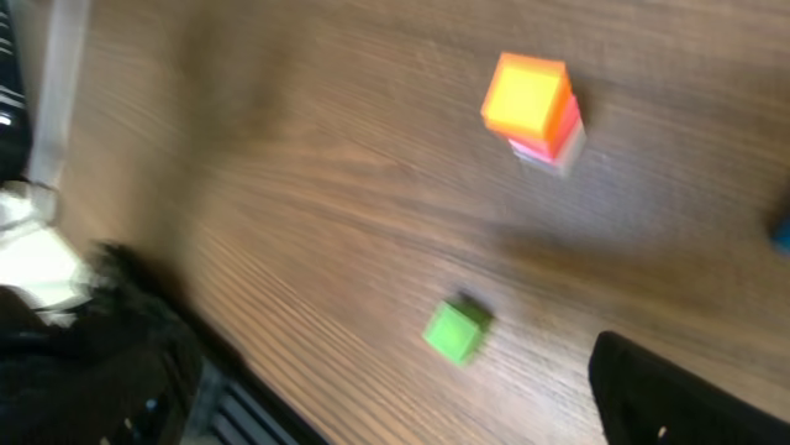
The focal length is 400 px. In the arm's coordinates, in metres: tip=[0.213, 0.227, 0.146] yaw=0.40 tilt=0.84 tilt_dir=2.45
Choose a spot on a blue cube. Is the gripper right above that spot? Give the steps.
Blue cube: pixel (783, 233)
Where the gripper would land: (542, 305)
Gap right in the picture ≈ 0.108 m
Gap up in the picture ≈ 0.037 m
Picture right, in the arm's axes = (cos(yaw), sin(yaw)) = (cos(0.40), sin(0.40)) = (0.921, 0.389)
Picture up, in the arm's axes = (-sin(yaw), cos(yaw)) = (-0.389, 0.921)
Move = gap right × picture right + gap up × picture up = 0.108 × (0.921, 0.389) + 0.037 × (-0.389, 0.921) = (0.085, 0.076) m
Target = tip + move = (0.213, 0.227) + (0.085, 0.076) = (0.298, 0.303) m
Distance to move = √(0.085² + 0.076²) = 0.114 m
Lined up (within 0.02 m)? 0.114 ≥ 0.02, so no
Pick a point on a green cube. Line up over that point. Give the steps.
Green cube: pixel (453, 333)
Where the gripper would land: (542, 305)
Gap right in the picture ≈ -0.048 m
Gap up in the picture ≈ -0.017 m
Picture right, in the arm's axes = (cos(yaw), sin(yaw)) = (cos(0.40), sin(0.40)) = (0.921, 0.389)
Picture up, in the arm's axes = (-sin(yaw), cos(yaw)) = (-0.389, 0.921)
Move = gap right × picture right + gap up × picture up = -0.048 × (0.921, 0.389) + (-0.017) × (-0.389, 0.921) = (-0.038, -0.034) m
Target = tip + move = (0.213, 0.227) + (-0.038, -0.034) = (0.175, 0.193) m
Distance to move = √((-0.038)² + (-0.034)²) = 0.051 m
Already lined up (within 0.02 m)? 0.051 ≥ 0.02, so no
